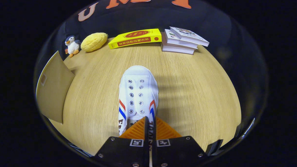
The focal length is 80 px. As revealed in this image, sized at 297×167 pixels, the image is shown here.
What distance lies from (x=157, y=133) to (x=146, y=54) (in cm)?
30.5

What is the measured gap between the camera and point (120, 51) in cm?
33.1

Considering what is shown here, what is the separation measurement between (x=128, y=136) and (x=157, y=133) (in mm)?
40

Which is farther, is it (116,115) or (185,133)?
(116,115)

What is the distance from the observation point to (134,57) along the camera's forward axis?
296 mm

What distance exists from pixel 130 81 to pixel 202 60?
34.3 cm

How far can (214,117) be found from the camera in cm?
13.9

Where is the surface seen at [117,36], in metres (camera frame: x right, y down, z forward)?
(-0.187, -0.317, 0.373)

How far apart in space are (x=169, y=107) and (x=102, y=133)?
0.586 feet

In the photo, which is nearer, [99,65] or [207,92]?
[207,92]

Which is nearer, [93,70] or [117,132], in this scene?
[117,132]

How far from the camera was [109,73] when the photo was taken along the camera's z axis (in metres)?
0.246

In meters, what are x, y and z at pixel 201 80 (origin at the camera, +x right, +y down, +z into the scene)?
(0.175, -0.014, 0.223)

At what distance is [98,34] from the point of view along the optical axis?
301 mm

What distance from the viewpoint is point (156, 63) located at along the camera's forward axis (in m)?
0.270

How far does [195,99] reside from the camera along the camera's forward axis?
18.1cm

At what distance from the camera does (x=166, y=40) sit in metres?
0.325
